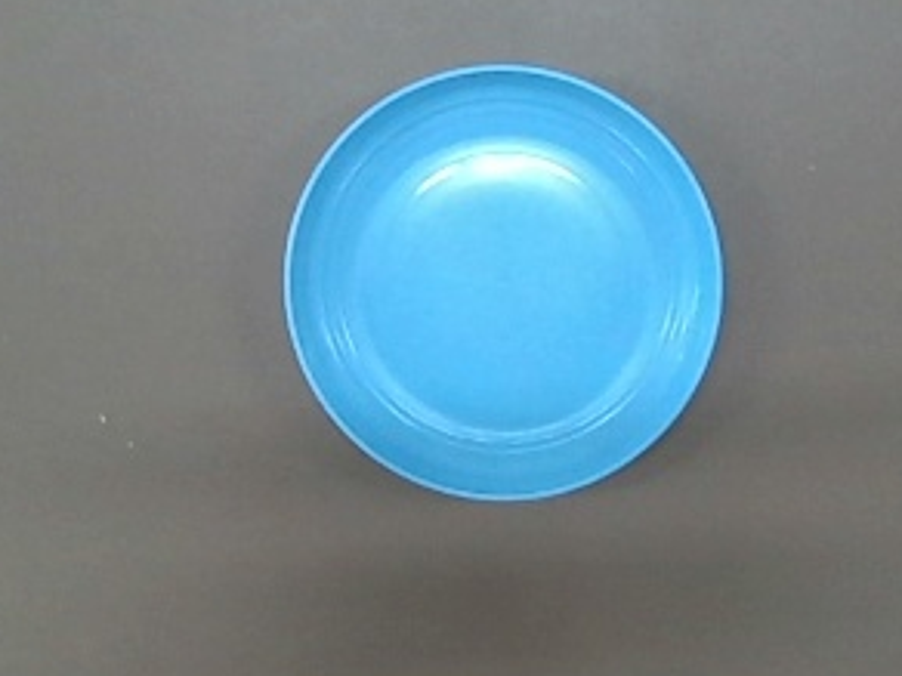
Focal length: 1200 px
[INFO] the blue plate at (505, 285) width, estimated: 19.9 cm
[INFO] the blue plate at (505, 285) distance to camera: 56.0 cm
